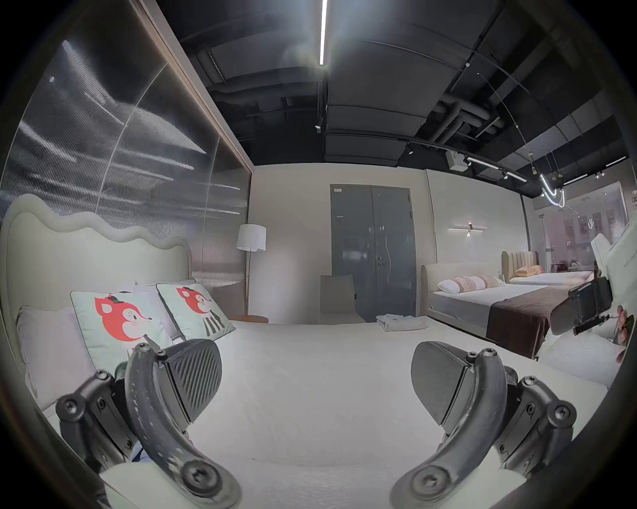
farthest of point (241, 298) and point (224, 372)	point (241, 298)
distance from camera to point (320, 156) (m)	3.08
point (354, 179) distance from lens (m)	3.06
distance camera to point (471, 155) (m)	2.23
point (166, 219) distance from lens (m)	1.14
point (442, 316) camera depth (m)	2.28
